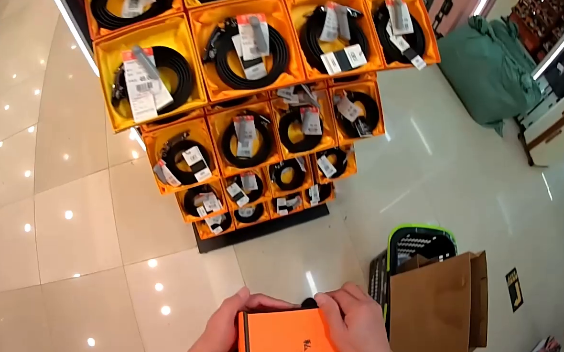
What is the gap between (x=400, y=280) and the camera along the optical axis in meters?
0.883

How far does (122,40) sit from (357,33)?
1.260 feet

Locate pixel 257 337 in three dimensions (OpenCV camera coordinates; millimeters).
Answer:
(-25, 190, 310)

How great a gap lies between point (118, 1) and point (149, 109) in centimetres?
20.9

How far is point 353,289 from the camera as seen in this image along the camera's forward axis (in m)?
0.372

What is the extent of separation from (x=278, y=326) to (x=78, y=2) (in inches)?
21.57

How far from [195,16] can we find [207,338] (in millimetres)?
455

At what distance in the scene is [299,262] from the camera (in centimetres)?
130.8

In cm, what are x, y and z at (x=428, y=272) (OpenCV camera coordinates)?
(44.2, 27.6, 76.2)

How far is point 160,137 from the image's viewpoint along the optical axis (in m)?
0.625

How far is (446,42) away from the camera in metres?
1.814

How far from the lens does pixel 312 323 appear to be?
13.28 inches

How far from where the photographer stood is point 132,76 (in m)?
0.367

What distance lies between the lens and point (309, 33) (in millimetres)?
435

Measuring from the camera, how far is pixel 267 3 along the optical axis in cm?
41.1

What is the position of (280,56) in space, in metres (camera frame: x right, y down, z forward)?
(0.002, -0.188, 0.436)

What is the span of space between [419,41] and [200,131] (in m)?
0.514
